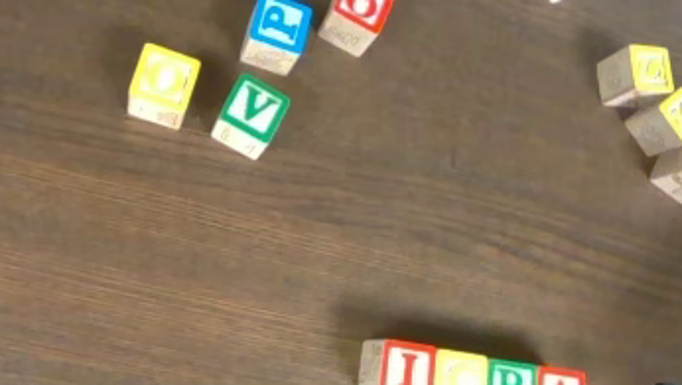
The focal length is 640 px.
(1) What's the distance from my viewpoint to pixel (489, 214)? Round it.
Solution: About 40 centimetres.
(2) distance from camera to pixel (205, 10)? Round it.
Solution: That's 37 centimetres.
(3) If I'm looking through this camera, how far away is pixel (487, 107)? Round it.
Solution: Roughly 42 centimetres.
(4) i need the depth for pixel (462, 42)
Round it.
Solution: Roughly 43 centimetres.
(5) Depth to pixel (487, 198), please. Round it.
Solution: It's about 41 centimetres away.
